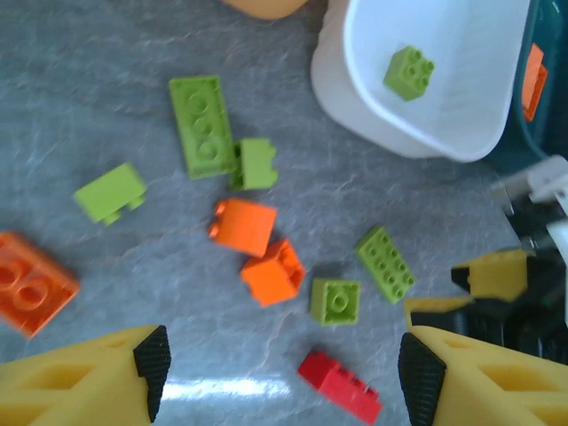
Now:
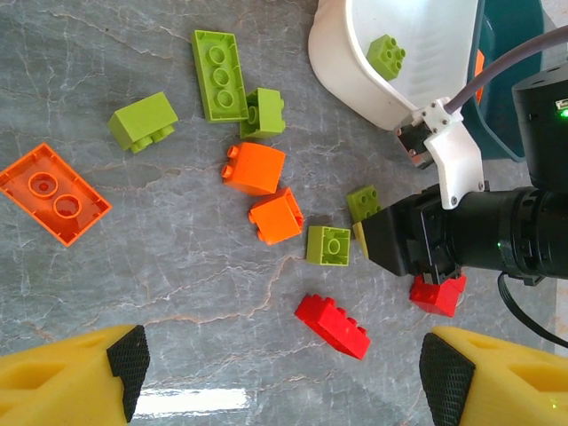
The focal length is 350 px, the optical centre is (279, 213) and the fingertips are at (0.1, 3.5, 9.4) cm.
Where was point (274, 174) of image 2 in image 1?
[263, 234]
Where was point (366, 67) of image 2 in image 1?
[371, 104]
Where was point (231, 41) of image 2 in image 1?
[214, 84]
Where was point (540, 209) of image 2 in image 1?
out of view
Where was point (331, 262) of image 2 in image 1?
[336, 320]
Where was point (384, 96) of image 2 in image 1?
[399, 132]
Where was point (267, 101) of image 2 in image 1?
[254, 153]
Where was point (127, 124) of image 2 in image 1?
[90, 203]
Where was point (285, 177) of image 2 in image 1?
[285, 225]
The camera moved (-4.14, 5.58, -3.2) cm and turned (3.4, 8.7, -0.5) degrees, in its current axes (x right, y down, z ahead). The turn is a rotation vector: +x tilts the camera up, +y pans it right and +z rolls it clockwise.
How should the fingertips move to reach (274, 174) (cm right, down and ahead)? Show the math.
Match in image 1: (263, 234)
Lens distortion: small
With the camera's turn undone = (263, 234) rotated by (-3.4, -8.7, 0.5) degrees = (208, 255)
Shift in y = 255 − 174 = 81 px
Pixels from centre = 255 − 213 = 42 px
Depth = (focal length × move down − pixels from centre × move ahead) / shift = (350 × 5.58 − 42 × (-3.2)) / 81 = (1953 − (-134.4)) / 81 = 2087.4 / 81 = 25.8 cm
Right of the camera = (x − centre x) × depth / focal length = (274 − 279) × 25.8 / 350 = -0.4 cm
Down from the camera = (y − centre y) × depth / focal length = (174 − 213) × 25.8 / 350 = -2.9 cm
From the fingertips = (right, down, depth) − fingertips = (-0.4, -2.9, 25.8) − (0.1, 3.5, 9.4) = (-0.5, -6.4, 16.4) cm
Would closing now pinch that exact spot? no
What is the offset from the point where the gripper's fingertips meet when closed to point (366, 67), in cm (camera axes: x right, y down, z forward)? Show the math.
Match in image 1: (371, 104)
Lens distortion: small
With the camera's turn undone = (371, 104) rotated by (-3.4, -8.7, 0.5) degrees = (316, 130)
Shift in y = 130 − 67 = 63 px
Pixels from centre = 130 − 213 = -83 px
Depth = (focal length × move down − pixels from centre × move ahead) / shift = (350 × 5.58 − (-83) × (-3.2)) / 63 = (1953 − 265.6) / 63 = 1687.4 / 63 = 26.8 cm
Right of the camera ≈ 6.6 cm
Down from the camera ≈ -11.3 cm
From the fingertips = (right, down, depth) − fingertips = (6.6, -11.3, 26.8) − (0.1, 3.5, 9.4) = (6.5, -14.8, 17.4) cm
Would closing now pinch that exact spot? no
